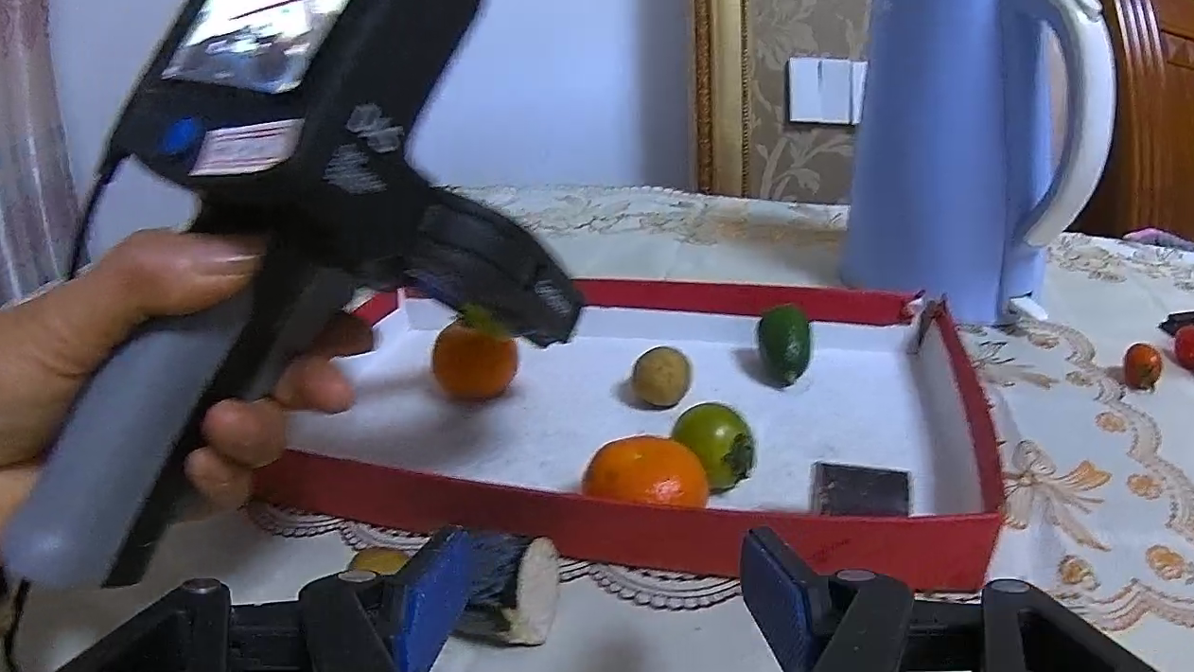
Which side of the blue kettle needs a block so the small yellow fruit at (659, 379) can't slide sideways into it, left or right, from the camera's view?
left
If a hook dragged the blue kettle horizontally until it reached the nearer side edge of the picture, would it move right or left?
right
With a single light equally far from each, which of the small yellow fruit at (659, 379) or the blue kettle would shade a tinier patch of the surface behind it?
the small yellow fruit
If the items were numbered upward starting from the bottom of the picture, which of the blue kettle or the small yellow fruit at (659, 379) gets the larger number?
the blue kettle
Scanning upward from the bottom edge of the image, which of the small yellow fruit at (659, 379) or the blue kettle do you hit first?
the small yellow fruit
